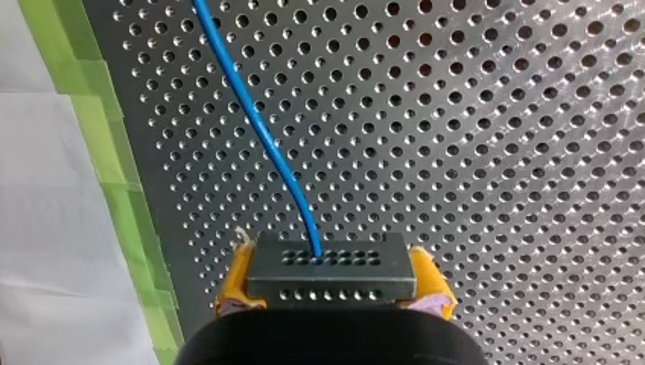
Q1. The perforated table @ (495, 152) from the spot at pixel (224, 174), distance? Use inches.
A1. Roughly 8.4in in a straight line.

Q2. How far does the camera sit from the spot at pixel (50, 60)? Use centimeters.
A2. Roughly 35.0cm from the viewpoint.

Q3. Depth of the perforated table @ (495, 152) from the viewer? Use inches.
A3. About 13.1in from the camera.

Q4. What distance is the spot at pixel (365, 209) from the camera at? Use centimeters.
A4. The spot at pixel (365, 209) sits about 37.8cm away.

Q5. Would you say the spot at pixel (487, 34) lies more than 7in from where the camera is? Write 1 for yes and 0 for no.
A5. 1

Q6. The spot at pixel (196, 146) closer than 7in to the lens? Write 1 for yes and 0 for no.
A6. 0

